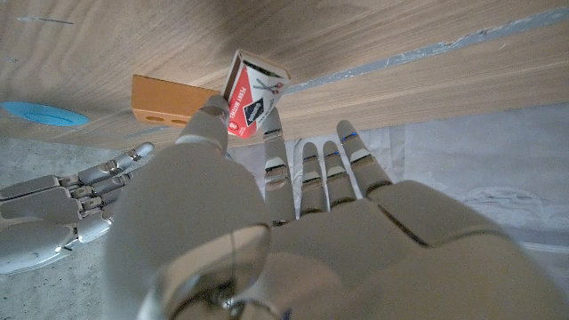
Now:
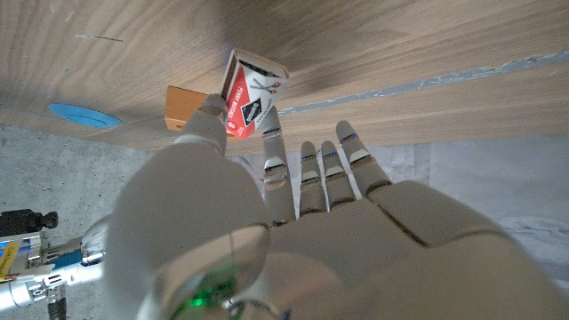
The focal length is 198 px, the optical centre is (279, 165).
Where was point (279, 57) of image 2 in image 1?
[245, 37]
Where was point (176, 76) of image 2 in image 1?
[140, 64]
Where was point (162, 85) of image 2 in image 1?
[126, 75]
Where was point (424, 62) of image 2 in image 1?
[387, 39]
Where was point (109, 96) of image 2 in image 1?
[70, 90]
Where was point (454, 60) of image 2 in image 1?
[414, 36]
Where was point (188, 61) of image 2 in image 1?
[149, 46]
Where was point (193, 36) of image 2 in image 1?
[150, 15]
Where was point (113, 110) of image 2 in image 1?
[77, 106]
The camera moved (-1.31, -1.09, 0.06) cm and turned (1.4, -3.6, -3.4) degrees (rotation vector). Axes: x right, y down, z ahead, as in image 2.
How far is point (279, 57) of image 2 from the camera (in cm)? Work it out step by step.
Match in image 1: (245, 37)
Lens distortion: small, but non-square pixels can throw off triangulation
Depth ≈ 17.5 cm
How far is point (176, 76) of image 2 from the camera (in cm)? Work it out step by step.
Match in image 1: (140, 64)
Lens distortion: small, but non-square pixels can throw off triangulation
Depth ≈ 21.9 cm
